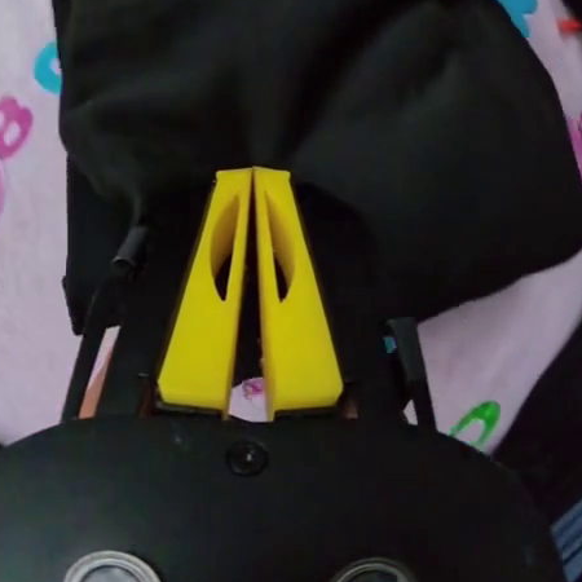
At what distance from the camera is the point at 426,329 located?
34.6cm

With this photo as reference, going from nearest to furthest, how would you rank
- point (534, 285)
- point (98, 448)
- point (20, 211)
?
point (98, 448)
point (20, 211)
point (534, 285)

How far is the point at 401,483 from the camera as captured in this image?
0.057 m

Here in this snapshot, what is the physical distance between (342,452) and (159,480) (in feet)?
0.094

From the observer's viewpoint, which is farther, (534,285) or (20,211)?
(534,285)

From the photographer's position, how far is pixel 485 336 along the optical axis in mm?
381

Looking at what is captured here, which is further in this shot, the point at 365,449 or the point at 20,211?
the point at 20,211

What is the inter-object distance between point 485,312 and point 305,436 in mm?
370

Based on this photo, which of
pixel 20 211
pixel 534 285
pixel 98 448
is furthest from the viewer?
pixel 534 285

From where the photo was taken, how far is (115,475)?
5.1 centimetres

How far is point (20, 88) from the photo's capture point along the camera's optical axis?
178 mm

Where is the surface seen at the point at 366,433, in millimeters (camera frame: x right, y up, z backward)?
(13, -25, -62)

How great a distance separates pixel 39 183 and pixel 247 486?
0.811ft

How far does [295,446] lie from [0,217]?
0.862 ft

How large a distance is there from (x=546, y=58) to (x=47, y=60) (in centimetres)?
51.0

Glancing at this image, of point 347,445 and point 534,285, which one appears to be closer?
point 347,445

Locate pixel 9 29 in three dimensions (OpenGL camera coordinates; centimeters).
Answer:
(-20.2, 17.5, -15.9)

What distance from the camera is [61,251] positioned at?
22.7cm

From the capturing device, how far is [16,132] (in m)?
0.188

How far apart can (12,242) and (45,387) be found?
12.4 centimetres

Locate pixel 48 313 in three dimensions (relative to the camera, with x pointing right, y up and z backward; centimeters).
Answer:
(-17.9, -2.7, -23.9)

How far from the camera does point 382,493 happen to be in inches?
2.18

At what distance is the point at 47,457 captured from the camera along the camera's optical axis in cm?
5.0
